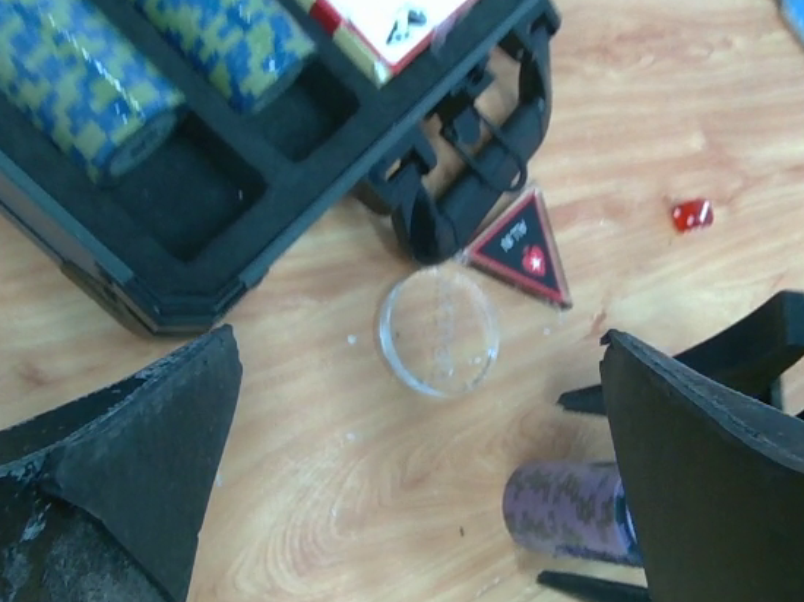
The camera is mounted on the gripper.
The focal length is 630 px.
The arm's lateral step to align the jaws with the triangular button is 1.7 in to the right.
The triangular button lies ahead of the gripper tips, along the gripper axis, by 5.0 in.
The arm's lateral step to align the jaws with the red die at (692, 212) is 6.4 in to the right.
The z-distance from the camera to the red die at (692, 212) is 15.2 in.
